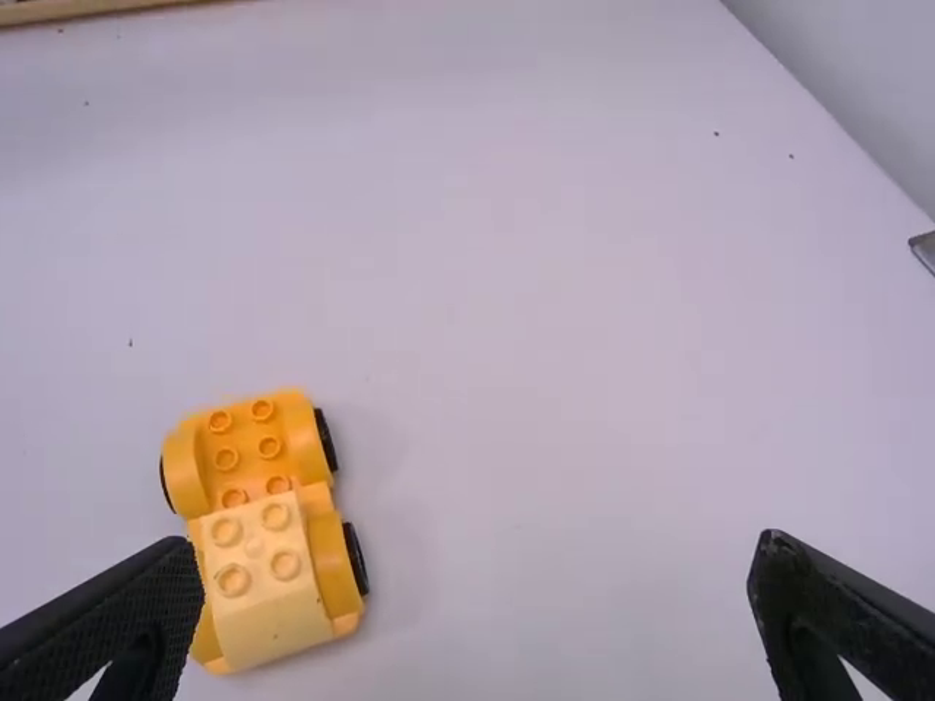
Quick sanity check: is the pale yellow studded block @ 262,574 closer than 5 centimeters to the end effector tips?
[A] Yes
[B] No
B
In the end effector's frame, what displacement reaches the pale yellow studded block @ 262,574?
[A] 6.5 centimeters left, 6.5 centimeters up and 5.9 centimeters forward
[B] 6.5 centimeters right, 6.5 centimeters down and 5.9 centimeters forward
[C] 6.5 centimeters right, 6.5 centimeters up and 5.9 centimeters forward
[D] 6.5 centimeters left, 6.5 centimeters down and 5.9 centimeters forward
D
